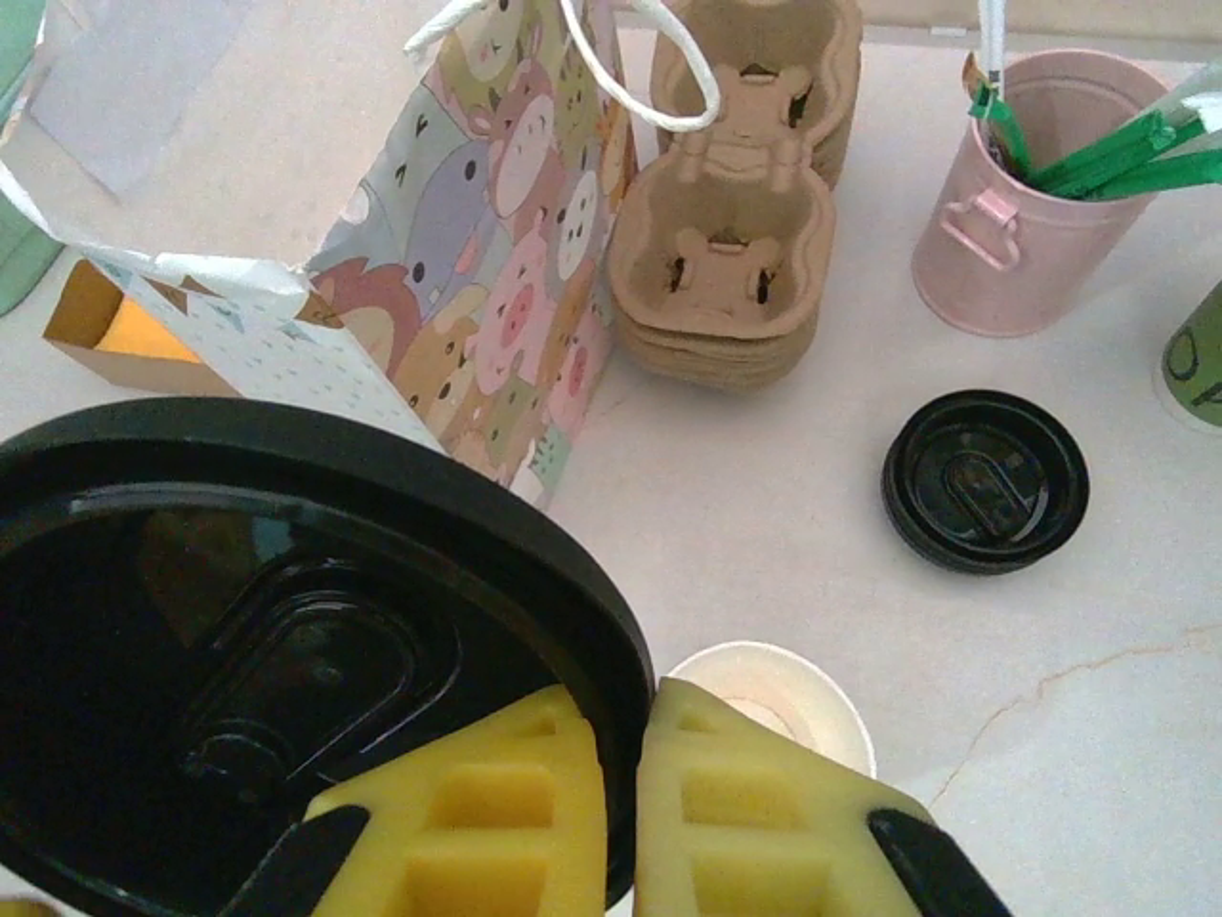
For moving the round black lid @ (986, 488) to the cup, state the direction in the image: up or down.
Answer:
up
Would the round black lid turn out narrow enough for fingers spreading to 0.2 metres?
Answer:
yes
